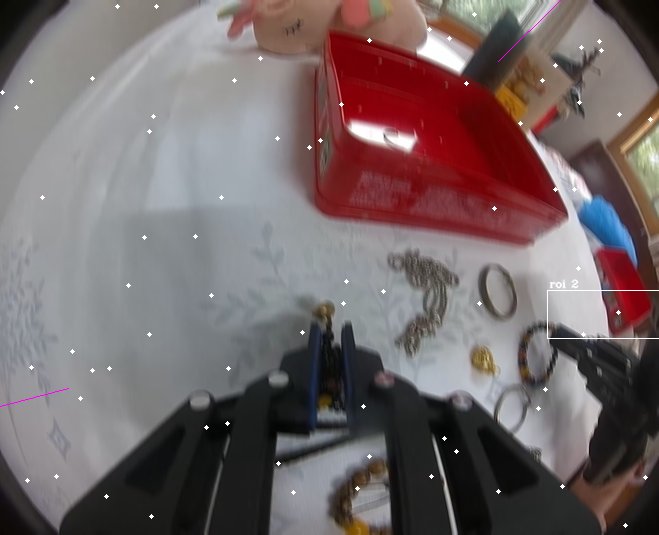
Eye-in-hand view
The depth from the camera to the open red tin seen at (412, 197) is 0.151 m.
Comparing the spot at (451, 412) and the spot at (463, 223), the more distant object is the spot at (463, 223).
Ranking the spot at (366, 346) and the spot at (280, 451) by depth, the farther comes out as the spot at (366, 346).
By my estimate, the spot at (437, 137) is 0.255 m from the camera.
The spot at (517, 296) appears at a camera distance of 0.194 m.
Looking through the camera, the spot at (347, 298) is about 0.153 m away.
